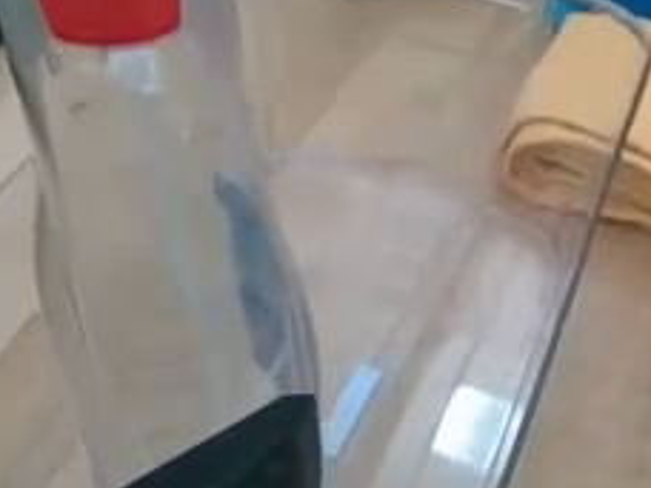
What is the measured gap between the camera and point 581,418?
325 millimetres

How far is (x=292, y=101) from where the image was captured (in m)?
0.448

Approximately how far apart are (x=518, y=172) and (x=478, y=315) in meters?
0.073

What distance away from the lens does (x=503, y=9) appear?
1.646ft

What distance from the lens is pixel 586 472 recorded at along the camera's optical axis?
1.017 ft

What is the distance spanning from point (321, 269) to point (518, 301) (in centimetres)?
8.0

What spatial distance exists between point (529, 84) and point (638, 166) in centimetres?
7.4

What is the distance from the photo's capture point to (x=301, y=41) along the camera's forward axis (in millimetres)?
481

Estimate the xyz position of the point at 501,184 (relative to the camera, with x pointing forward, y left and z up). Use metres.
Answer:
(0.408, -0.079, 0.027)

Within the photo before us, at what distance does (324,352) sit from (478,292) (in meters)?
0.067

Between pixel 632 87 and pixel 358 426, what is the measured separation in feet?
0.664

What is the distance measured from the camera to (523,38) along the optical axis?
483mm

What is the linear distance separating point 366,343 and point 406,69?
0.564ft

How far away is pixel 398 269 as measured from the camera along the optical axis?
0.376 m

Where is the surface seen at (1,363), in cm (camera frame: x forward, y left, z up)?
(34.9, 11.2, -4.3)

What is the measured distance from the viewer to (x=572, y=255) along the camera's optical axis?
0.379 meters

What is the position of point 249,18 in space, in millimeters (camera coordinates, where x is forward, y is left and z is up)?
(492, 37, 116)

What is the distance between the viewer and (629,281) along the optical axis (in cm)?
36.8
